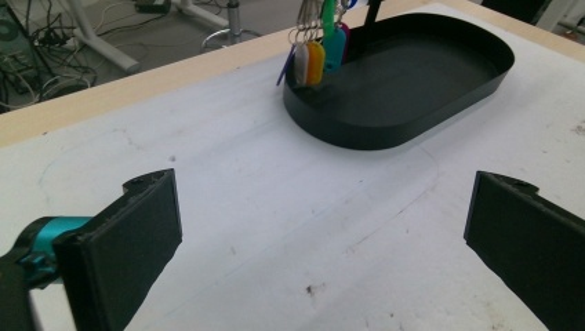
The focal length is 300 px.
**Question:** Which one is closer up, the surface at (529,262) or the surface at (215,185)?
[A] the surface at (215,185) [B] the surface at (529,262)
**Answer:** B

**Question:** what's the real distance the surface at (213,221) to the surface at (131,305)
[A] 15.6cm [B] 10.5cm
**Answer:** A

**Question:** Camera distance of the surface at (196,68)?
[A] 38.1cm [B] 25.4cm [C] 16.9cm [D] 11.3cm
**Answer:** A

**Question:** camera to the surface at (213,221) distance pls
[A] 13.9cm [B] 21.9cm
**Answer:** B

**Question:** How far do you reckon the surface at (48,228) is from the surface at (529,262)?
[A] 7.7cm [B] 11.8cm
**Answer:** B

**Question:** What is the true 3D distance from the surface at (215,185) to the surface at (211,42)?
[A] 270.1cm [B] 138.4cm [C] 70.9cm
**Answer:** B

